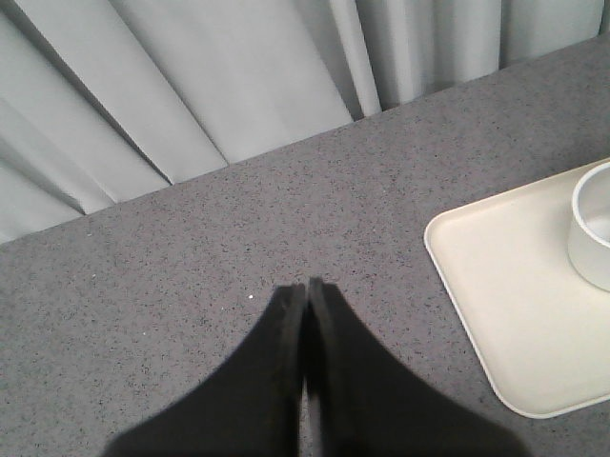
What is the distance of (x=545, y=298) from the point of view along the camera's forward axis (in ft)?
1.452

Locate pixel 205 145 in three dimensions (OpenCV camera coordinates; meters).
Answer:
(-0.138, -0.085, 0.642)

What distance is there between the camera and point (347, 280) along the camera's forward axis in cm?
51.3

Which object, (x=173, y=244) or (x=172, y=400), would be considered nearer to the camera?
(x=172, y=400)

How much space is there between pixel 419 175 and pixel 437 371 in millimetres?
239

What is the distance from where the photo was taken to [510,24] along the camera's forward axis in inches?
25.23

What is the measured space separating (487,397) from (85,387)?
41.9 centimetres

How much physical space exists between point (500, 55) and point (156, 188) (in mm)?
534

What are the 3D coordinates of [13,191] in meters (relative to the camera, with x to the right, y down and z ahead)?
(-0.393, -0.021, 0.635)

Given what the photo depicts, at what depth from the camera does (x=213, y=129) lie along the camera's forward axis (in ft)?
2.103

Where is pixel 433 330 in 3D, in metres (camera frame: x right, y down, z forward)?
(0.123, 0.119, 0.453)

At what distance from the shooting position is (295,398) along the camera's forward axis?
0.275 ft

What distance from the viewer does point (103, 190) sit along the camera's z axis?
0.669m

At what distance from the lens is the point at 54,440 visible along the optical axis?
49.3 centimetres

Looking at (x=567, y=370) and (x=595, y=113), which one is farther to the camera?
(x=595, y=113)

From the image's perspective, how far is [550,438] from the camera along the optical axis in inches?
14.66

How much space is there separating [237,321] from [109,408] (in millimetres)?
160

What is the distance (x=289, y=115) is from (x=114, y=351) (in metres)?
0.364

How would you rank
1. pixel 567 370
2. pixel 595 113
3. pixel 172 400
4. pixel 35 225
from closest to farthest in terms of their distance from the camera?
pixel 567 370 → pixel 172 400 → pixel 595 113 → pixel 35 225

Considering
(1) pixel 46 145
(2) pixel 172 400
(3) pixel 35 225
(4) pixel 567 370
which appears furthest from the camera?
(3) pixel 35 225

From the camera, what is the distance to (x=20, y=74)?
506mm

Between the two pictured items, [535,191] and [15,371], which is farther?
[15,371]
